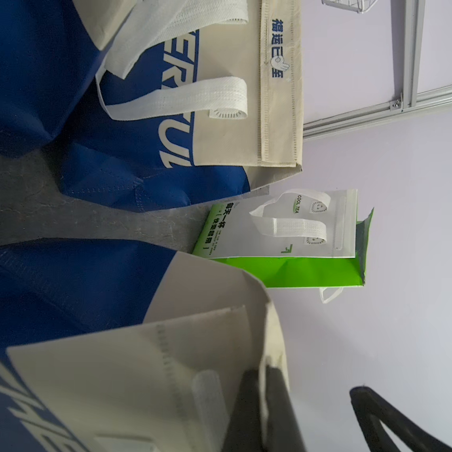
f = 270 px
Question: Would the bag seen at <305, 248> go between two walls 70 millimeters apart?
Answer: no

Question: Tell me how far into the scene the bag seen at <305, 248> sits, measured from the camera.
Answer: 37.2 centimeters

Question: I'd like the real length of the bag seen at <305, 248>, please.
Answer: 26.9 centimeters

